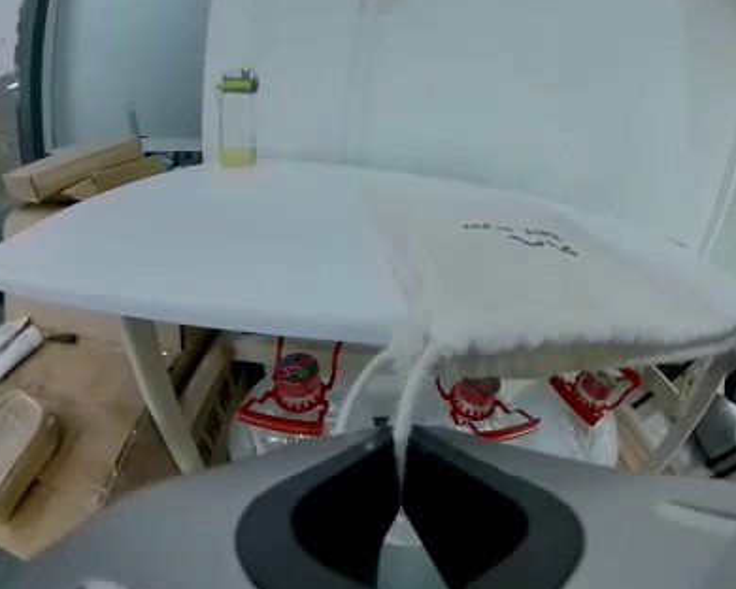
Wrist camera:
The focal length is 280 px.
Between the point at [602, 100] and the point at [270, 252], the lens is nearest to the point at [270, 252].
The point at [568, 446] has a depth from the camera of 40.5 centimetres.
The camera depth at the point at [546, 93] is 56.4 centimetres.
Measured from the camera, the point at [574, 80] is 54.2 centimetres away.
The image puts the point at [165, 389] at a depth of 35.7 centimetres.
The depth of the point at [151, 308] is 12.6 centimetres.
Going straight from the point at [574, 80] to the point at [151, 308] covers 98.5 centimetres.
